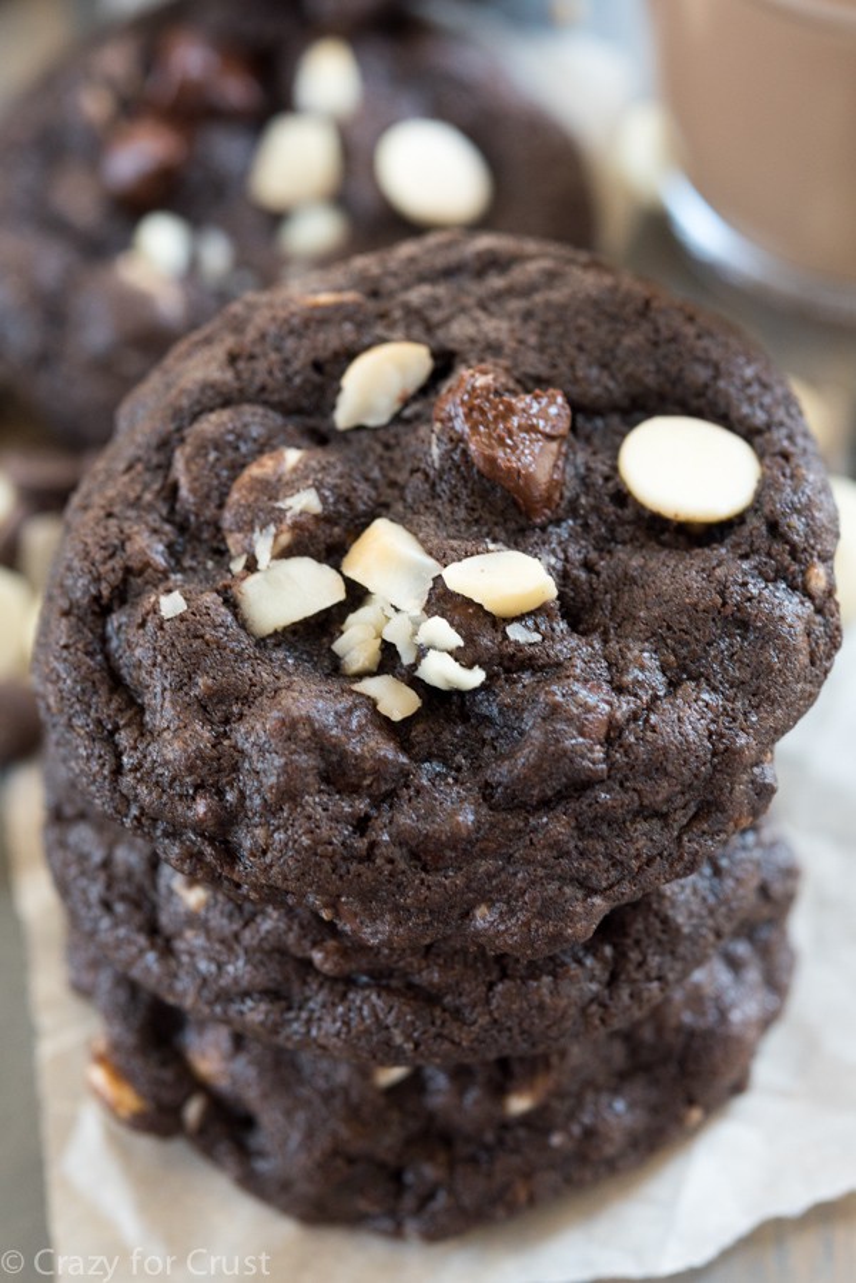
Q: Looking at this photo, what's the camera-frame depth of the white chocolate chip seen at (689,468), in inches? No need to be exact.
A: 8 in.
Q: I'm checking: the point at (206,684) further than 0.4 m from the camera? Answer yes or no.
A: no
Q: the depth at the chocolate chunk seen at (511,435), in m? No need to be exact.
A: Somewhere near 0.20 m.
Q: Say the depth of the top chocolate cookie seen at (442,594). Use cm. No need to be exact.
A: Its depth is about 20 cm.
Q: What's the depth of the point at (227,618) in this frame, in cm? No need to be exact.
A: About 20 cm from the camera.
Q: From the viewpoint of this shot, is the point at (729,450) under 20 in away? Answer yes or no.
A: yes
